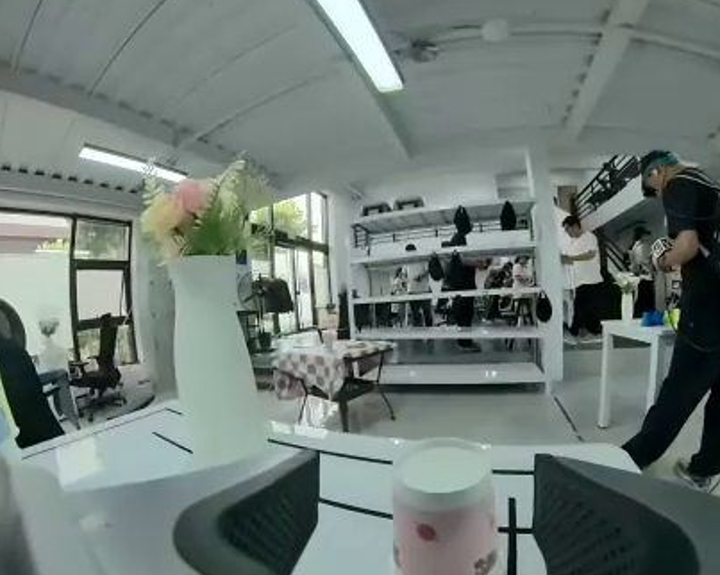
> I want to know how far the spot at 454,133 is from the camera. Answer in cm.
289
> What's the z-distance of the white vase located at 211,363 from the camera in cm?
28
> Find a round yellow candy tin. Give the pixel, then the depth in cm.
Round yellow candy tin not visible
> Can you see the upturned pink cup? Reply YES or NO.
YES
